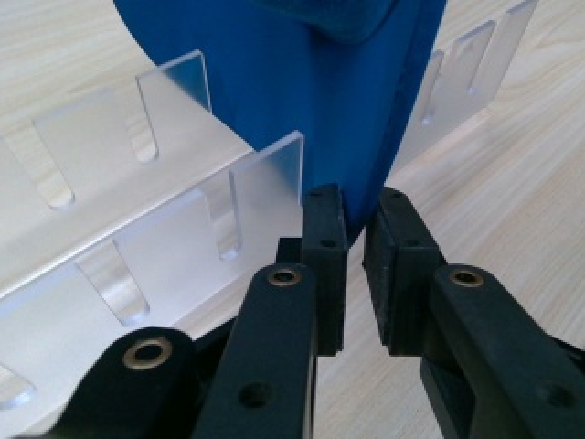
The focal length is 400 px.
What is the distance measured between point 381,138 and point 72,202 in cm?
15.2

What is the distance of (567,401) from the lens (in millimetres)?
48

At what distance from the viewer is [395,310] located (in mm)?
84

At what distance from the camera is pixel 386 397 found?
0.150 metres

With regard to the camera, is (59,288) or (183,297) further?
(183,297)

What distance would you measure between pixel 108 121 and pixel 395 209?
127mm

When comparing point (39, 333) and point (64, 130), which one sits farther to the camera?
point (64, 130)

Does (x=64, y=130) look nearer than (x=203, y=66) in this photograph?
Yes

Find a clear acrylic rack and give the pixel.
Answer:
(94, 211)

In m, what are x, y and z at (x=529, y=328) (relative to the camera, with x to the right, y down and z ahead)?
(0.037, 0.017, 0.060)

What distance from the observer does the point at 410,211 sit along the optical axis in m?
0.096

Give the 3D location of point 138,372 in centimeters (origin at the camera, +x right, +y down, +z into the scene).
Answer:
(-2.2, 2.2, 5.9)

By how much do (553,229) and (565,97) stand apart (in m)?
0.114

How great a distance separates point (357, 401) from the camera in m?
0.150

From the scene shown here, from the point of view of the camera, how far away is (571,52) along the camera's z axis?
0.900ft

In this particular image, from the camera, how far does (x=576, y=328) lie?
16.0 cm

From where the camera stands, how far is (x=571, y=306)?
16.6cm

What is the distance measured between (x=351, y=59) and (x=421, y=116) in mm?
96
